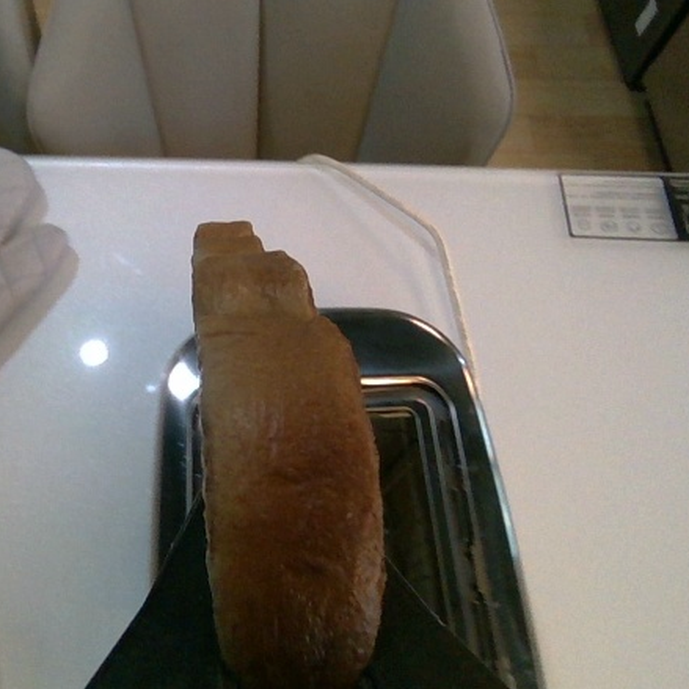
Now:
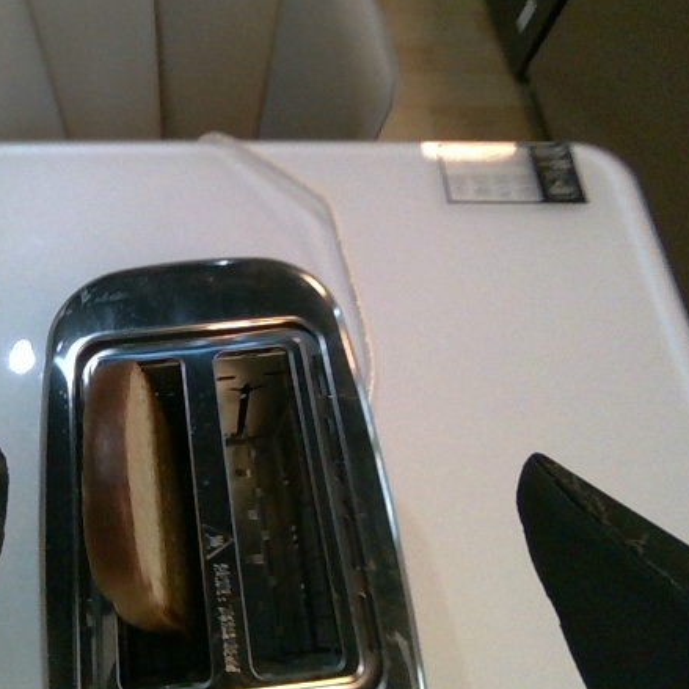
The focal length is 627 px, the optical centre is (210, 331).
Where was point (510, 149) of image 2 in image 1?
[641, 180]
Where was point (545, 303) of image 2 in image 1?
[675, 352]
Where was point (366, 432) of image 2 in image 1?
[500, 512]
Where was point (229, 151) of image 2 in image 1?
[332, 174]
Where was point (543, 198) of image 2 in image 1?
[679, 236]
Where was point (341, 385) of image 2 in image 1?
[472, 457]
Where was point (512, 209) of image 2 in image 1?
[642, 247]
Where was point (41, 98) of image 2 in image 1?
[141, 111]
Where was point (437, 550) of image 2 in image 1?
[545, 616]
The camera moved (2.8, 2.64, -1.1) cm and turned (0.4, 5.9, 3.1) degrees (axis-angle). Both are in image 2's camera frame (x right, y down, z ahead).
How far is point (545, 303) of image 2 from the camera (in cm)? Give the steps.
Match in image 1: (675, 352)
Lens distortion: too large to triangulate
Depth: about 54.2 cm
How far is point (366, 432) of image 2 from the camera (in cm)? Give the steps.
Match in image 1: (500, 512)
Lens distortion: small
Corrected for the turn = (500, 512) rotated by (-0.4, -5.9, -3.1) degrees = (434, 496)
Parallax in x = 434 - 366 = 68 px
Pixels from centre = 434 - 210 = 224 px
Depth = (focal length * move right - pixels from centre * move ahead) / parallax = (627 * 2.8 - 224 * (-1.1)) / 68 = (1755.6 - (-246.4)) / 68 = 2002 / 68 = 29.4 cm
